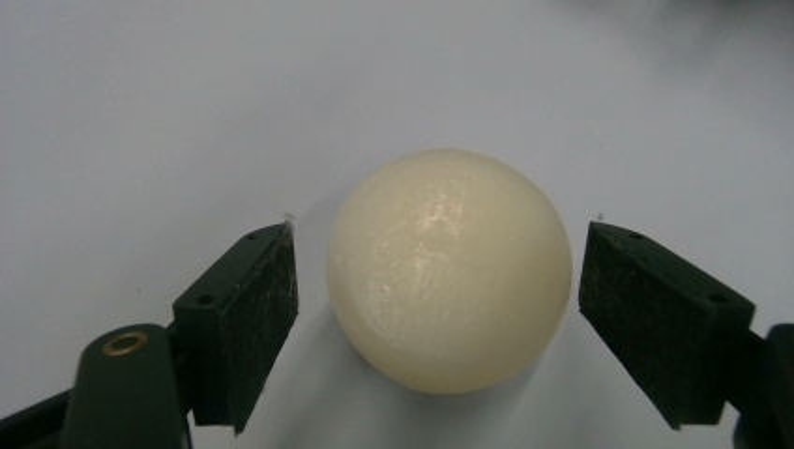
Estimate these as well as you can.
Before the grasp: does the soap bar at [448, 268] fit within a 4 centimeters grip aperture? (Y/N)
N
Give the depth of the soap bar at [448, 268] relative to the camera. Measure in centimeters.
Somewhere near 9.9 centimeters.
